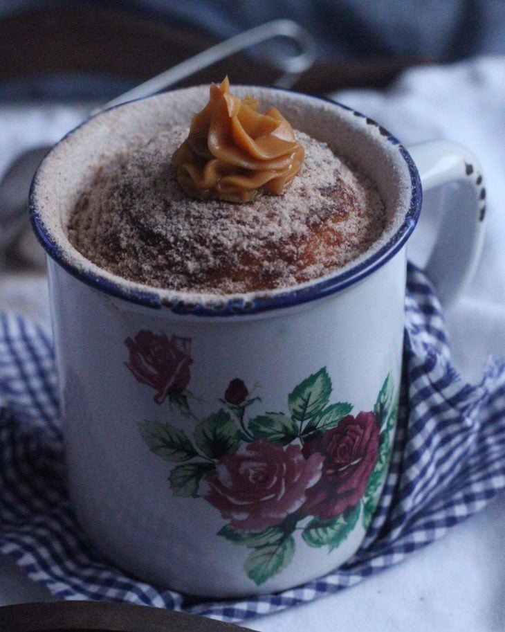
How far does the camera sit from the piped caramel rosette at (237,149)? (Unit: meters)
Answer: It's roughly 0.306 meters from the lens.
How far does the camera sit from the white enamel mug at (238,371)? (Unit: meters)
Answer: It's roughly 0.292 meters from the lens.
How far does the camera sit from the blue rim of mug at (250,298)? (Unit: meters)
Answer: It's roughly 0.279 meters from the lens.
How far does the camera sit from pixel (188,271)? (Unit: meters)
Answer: It's roughly 0.296 meters from the lens.
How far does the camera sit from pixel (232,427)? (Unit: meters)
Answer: It's roughly 0.300 meters from the lens.
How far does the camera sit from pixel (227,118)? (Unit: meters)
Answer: It's roughly 0.308 meters from the lens.
